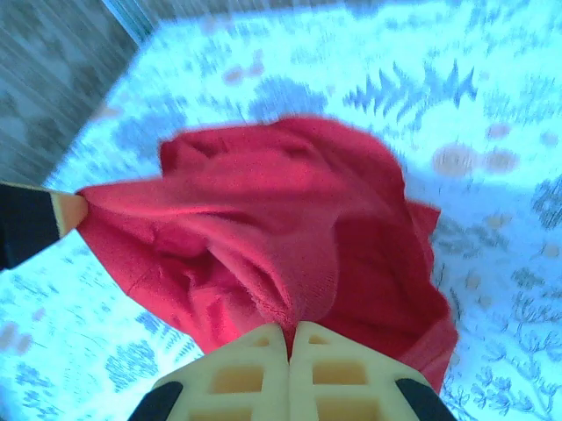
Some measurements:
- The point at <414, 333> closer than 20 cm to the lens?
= No
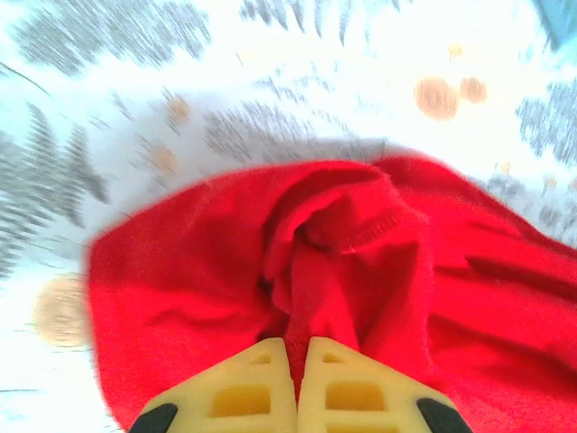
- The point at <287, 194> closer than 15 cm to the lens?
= No
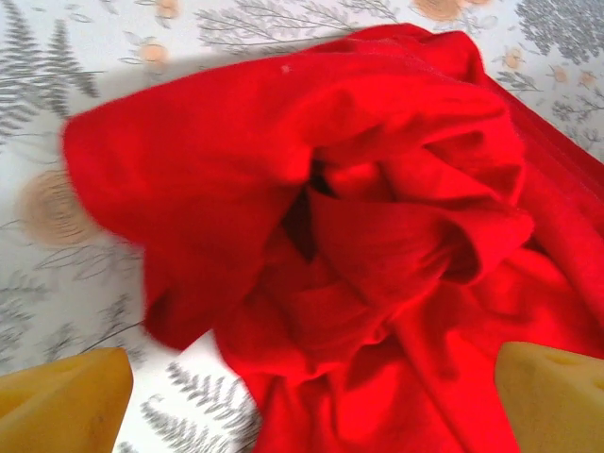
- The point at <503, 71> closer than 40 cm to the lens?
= Yes
